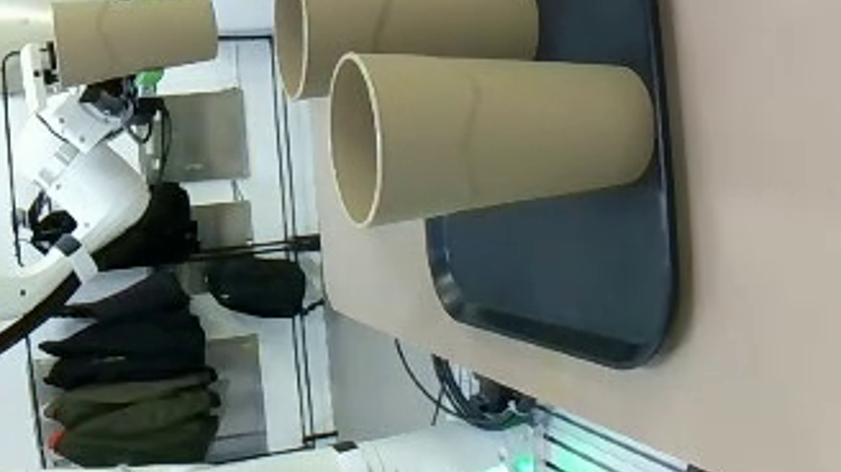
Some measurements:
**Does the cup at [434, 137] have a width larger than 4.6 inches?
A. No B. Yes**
A.

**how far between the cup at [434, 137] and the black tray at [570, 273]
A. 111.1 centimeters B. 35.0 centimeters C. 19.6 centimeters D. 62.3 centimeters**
C.

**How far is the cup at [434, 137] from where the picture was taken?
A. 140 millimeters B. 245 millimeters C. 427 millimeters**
C.

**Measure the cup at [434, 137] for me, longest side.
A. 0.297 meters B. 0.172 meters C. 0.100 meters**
B.

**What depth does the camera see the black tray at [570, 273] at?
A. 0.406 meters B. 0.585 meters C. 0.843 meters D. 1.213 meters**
B.

